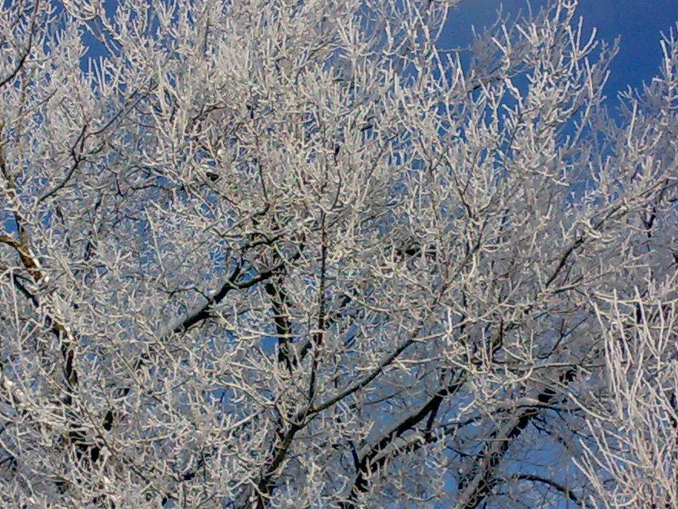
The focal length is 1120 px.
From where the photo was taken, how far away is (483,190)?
7433 millimetres

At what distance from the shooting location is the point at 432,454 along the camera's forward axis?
26.3ft

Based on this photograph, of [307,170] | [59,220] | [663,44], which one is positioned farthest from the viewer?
[663,44]

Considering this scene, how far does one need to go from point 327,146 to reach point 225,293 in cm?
157

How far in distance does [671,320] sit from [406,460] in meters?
3.70

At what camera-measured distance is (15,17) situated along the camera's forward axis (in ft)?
27.4

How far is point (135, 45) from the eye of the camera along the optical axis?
850 cm

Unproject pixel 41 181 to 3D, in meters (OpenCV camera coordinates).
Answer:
(-2.36, -0.57, 8.82)

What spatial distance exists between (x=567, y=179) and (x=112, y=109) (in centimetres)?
365

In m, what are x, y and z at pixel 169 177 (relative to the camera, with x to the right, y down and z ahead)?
(-1.24, -0.55, 8.16)

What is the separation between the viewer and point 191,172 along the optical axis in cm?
766

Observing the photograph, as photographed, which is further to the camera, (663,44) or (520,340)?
(663,44)

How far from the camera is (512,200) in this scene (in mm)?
7768

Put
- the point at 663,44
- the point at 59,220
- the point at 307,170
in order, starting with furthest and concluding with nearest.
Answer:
1. the point at 663,44
2. the point at 59,220
3. the point at 307,170

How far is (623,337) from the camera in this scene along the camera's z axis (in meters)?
4.66

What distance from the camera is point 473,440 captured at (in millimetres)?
9272

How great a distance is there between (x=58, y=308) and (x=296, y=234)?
1.63m

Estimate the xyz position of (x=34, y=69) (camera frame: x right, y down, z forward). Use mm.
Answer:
(-2298, -1389, 8456)

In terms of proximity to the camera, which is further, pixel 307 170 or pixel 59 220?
pixel 59 220

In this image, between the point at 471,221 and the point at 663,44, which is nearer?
the point at 471,221

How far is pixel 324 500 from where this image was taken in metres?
7.53

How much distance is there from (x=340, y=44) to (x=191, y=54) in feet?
4.29

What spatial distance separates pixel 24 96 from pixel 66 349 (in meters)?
1.97
